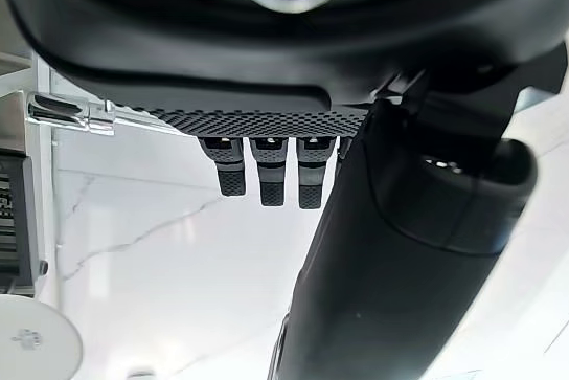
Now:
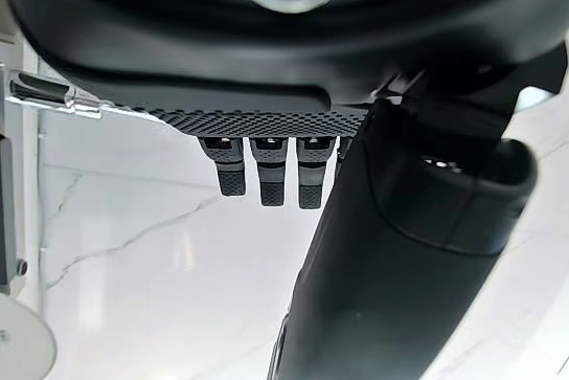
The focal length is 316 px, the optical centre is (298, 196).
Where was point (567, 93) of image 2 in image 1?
[567, 93]
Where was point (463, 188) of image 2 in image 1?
on the gripper
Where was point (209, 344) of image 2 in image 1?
[214, 328]
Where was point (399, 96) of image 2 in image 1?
on the gripper
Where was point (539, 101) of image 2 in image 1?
on the gripper
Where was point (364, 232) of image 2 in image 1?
on the gripper
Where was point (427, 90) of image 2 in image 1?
on the gripper
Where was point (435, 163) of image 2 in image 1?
on the gripper
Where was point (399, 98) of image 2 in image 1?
on the gripper
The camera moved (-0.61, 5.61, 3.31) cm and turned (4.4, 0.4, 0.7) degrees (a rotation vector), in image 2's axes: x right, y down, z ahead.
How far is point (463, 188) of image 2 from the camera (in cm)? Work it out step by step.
In image 1: it moves with the camera, so can't triangulate
Depth by eye ≈ 5.7 cm
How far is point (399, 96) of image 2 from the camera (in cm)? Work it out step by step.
In image 1: it moves with the camera, so can't triangulate
Depth by eye ≈ 6.1 cm
